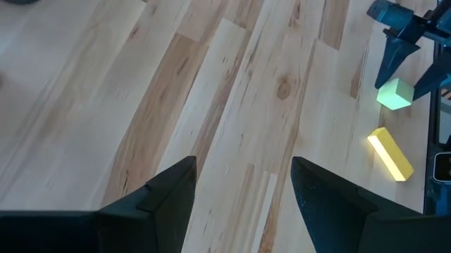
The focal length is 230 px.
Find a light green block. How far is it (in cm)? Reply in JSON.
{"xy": [395, 95], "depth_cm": 32.0}
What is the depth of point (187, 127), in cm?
25.7
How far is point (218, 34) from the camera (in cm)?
29.3
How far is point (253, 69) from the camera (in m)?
0.296
